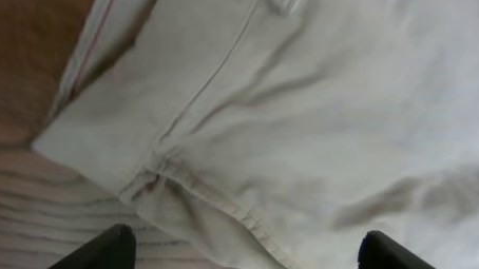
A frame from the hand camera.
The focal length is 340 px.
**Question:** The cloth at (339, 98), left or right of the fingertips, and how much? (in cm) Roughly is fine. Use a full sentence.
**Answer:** The sideways correction needed to align the end effector with the cloth at (339, 98) is 5 cm right.

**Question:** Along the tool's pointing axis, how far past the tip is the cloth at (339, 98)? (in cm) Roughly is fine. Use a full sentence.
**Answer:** Along the tool axis, the cloth at (339, 98) sits beyond the tool tip by 11 cm.

